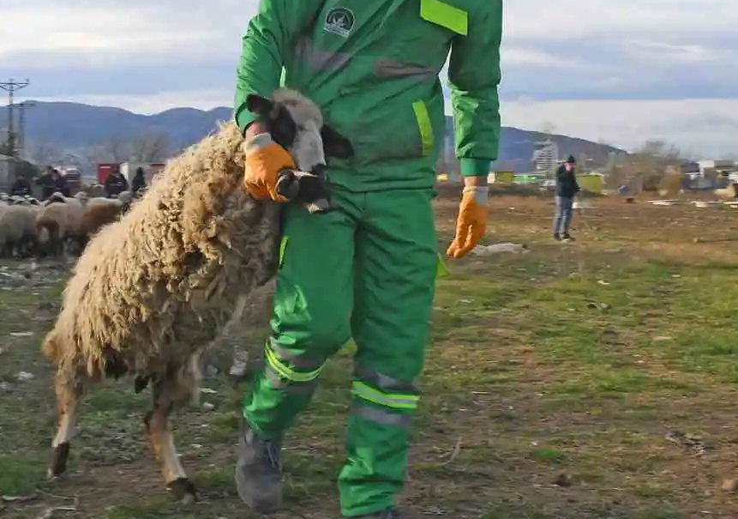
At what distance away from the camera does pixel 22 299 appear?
10.4m

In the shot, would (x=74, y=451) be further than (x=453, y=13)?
Yes

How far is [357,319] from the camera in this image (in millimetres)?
3967

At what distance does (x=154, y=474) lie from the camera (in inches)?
188

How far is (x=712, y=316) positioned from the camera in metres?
10.1

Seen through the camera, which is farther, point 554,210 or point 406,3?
point 554,210

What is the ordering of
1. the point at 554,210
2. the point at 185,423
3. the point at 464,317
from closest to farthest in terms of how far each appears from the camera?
1. the point at 185,423
2. the point at 464,317
3. the point at 554,210

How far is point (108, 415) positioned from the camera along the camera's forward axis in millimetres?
5700

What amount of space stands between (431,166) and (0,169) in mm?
53604

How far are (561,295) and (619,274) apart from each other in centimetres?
259

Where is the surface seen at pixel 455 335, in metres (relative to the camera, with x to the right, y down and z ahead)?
(0.70, 0.61, 8.85)

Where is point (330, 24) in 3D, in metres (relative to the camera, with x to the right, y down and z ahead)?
(-0.14, -0.85, 3.90)

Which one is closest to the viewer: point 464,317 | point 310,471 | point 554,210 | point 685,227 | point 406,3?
point 406,3

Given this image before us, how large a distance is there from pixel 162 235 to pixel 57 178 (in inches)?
984

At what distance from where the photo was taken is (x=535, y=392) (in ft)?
22.2

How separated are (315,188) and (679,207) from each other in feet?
130

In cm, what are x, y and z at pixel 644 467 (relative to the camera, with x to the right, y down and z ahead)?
(128, 96, 516)

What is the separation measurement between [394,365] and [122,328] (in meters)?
1.17

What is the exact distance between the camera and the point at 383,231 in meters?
3.88

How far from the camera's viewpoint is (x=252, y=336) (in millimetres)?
8163

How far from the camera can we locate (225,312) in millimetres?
4234

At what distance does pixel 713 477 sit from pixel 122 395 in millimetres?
3160

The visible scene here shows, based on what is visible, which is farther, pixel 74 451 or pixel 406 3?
pixel 74 451
